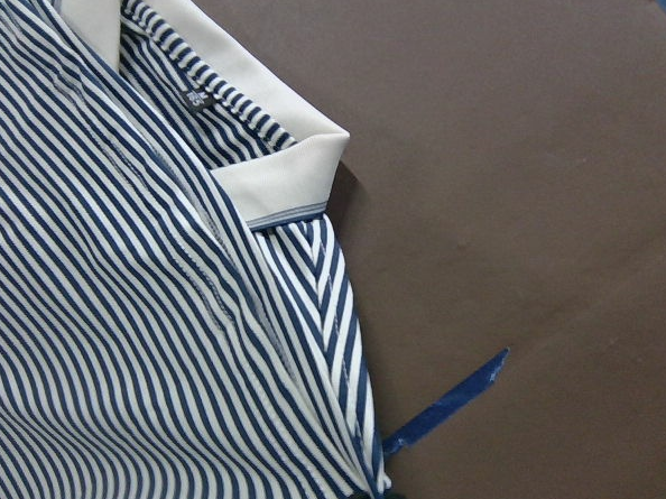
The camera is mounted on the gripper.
Range to the spot at pixel [364, 378]? Roughly is fine.
roughly 250 millimetres
Please compare the spot at pixel [603, 398] and the spot at pixel [49, 467] and say which is nearer to the camera.
the spot at pixel [603, 398]
Report the depth value at the spot at pixel [136, 173]. Roughly is fine.
roughly 273 millimetres
Range to the spot at pixel [663, 357]? Roughly is fine.
roughly 257 millimetres
Work out how far the spot at pixel [483, 418] is from the camera's viewpoint. Roughly is fine.
roughly 258 millimetres
Tell me the distance from the viewpoint to the spot at pixel [611, 232]. Roughly is fine.
roughly 263 millimetres
